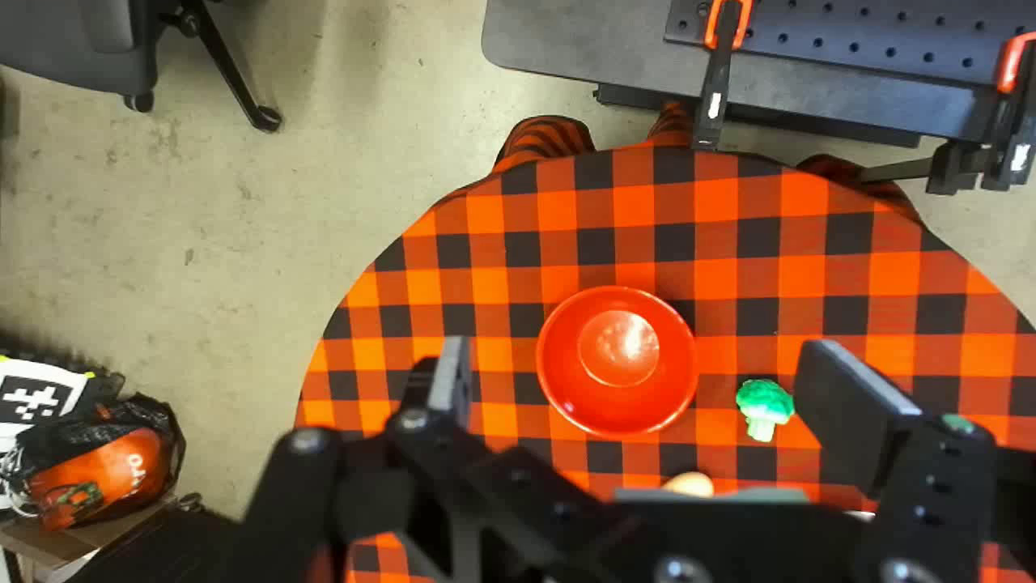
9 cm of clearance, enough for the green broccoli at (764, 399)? yes
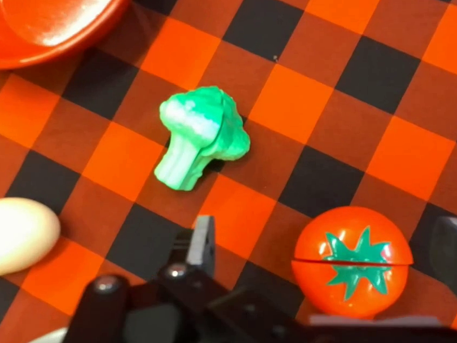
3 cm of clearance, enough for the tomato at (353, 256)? no
